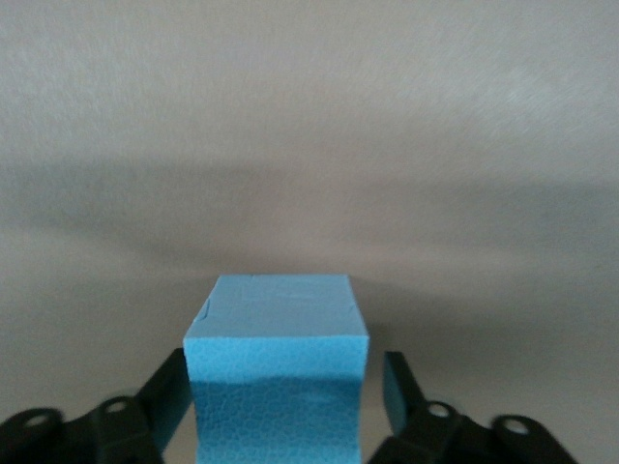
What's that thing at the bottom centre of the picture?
A light blue block

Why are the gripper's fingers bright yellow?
They're black, not yellow.

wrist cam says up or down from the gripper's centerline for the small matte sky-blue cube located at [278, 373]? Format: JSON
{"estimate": "up"}

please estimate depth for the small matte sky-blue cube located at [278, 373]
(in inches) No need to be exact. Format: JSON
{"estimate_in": 5}

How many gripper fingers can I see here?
There are two gripper fingers in view.

